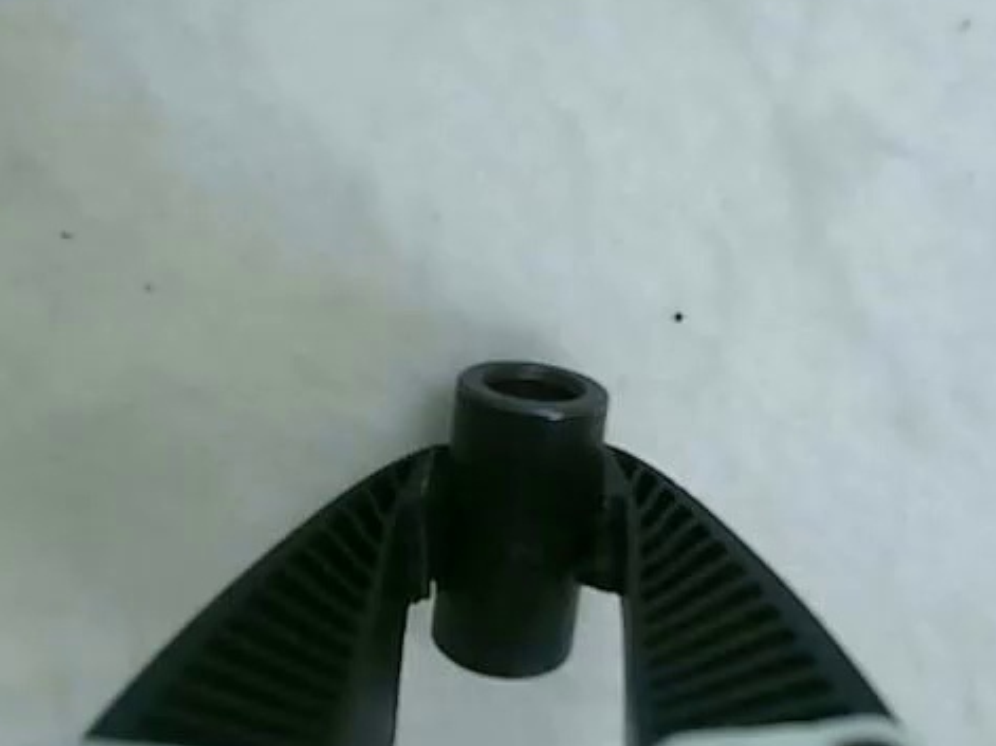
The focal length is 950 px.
estimated depth of the black sleeve at (519,573) (centimeters): 11.2
grip width for the black sleeve at (519,573) (centimeters): 2.2
